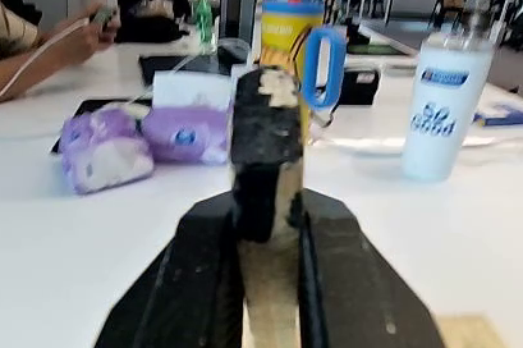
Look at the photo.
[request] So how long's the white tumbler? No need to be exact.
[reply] roughly 0.19 metres
